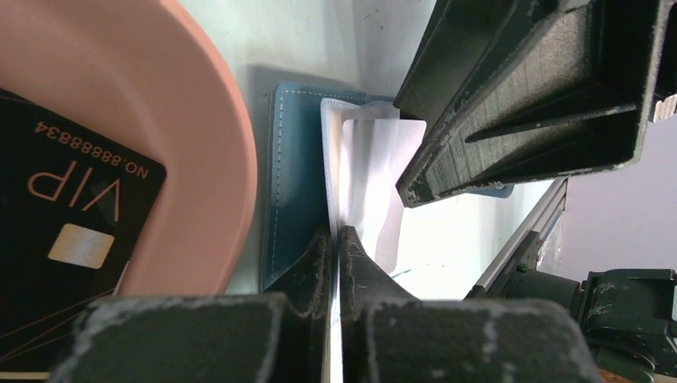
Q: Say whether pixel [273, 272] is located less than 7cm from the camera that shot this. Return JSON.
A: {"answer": false}
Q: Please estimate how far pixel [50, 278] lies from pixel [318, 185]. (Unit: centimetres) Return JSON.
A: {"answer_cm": 9.0}
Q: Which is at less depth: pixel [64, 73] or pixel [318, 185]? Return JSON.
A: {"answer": "pixel [64, 73]"}
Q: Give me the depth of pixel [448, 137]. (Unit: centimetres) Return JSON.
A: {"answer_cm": 12.0}
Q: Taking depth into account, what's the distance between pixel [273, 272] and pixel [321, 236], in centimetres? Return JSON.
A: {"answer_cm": 2.5}
